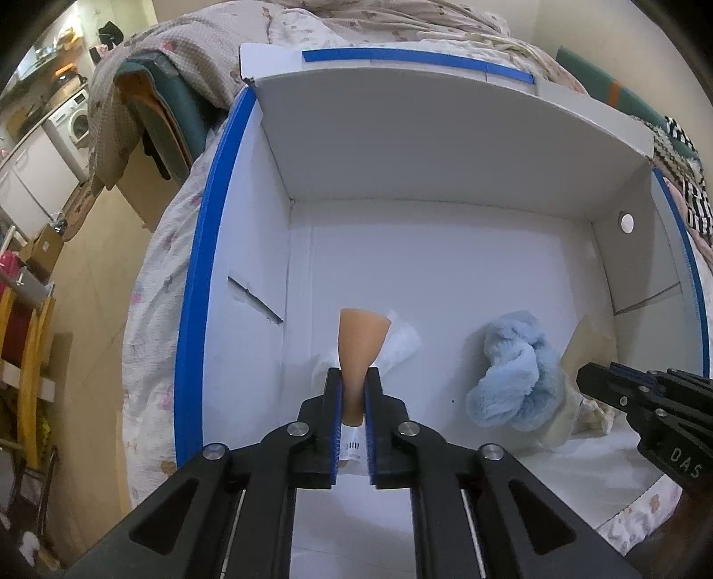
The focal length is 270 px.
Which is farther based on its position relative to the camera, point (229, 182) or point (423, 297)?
point (423, 297)

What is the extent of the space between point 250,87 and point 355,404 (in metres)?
0.171

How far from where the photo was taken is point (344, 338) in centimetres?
12.0

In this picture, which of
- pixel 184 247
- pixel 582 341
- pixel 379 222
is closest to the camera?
pixel 582 341

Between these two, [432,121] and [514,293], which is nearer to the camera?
[432,121]

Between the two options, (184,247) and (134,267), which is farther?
(134,267)

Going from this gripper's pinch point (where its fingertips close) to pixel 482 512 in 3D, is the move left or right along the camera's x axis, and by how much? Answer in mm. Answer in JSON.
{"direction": "right", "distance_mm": 35}

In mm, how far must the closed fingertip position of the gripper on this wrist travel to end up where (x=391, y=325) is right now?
65

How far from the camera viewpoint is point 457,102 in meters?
0.123

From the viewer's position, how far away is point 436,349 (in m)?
0.188

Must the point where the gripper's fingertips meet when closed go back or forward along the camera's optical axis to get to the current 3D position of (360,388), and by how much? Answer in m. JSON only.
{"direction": "back", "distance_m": 0.020}

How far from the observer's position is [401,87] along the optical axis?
11.7cm

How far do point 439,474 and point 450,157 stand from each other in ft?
0.630

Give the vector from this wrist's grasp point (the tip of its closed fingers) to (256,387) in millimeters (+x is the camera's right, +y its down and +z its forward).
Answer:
(-50, 9, 1)

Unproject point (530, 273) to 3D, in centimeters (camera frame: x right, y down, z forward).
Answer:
(15.2, -2.6, 20.2)

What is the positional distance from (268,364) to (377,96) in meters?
0.170

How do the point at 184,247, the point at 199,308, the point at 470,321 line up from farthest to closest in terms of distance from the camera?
the point at 184,247 > the point at 470,321 > the point at 199,308

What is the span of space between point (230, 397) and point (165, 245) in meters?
0.231

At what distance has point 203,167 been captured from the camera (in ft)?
0.933

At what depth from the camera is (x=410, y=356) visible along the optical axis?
0.186m

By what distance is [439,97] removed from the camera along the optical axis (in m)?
0.121

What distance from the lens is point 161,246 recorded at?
0.788ft

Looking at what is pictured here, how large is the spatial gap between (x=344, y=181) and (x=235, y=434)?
0.609 feet

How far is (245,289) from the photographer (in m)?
0.123

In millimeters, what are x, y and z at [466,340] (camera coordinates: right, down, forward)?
(82, 27, 189)

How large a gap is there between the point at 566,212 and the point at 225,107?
0.523 m

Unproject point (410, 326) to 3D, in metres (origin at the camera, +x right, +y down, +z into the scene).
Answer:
(0.038, 0.016, 0.184)
